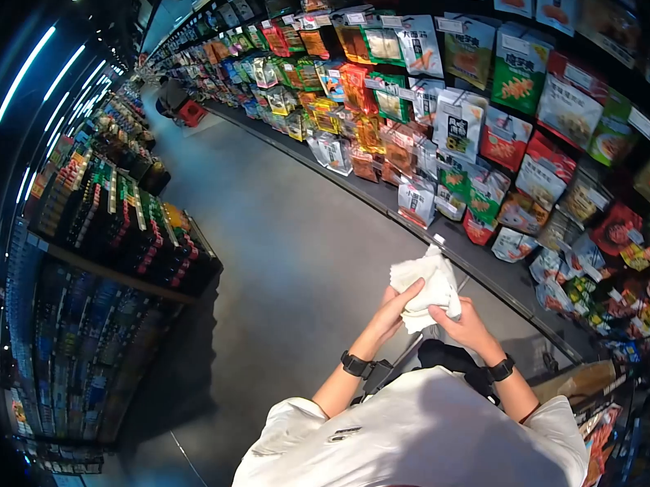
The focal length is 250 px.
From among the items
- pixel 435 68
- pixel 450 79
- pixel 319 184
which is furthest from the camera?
pixel 319 184

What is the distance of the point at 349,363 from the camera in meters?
0.425

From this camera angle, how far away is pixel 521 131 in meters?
0.584

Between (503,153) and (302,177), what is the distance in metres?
1.548

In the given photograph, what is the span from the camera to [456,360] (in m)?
0.535

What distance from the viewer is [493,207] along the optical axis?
3.005 feet

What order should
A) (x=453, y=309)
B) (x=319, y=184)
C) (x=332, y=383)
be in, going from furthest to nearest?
(x=319, y=184), (x=332, y=383), (x=453, y=309)

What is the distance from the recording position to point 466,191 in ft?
3.487

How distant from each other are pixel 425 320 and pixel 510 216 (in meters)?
0.881

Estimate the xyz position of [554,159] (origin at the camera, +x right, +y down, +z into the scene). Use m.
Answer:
(0.669, -0.259, 0.482)

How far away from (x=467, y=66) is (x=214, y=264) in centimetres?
220.8

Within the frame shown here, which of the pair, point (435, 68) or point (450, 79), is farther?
point (450, 79)

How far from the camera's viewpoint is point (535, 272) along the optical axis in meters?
1.031

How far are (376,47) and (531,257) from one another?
4.354ft

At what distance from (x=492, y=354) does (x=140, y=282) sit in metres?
2.299

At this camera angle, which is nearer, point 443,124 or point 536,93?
point 536,93

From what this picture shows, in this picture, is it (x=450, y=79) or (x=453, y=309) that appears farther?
(x=450, y=79)

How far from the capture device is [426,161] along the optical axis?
1.114 meters

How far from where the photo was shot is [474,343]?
0.354m

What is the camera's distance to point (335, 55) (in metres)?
0.902

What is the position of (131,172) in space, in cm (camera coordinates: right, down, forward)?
(-265.6, -96.9, 257.7)

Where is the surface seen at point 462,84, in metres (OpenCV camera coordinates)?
(0.501, -0.608, 0.705)

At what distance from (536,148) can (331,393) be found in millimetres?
861
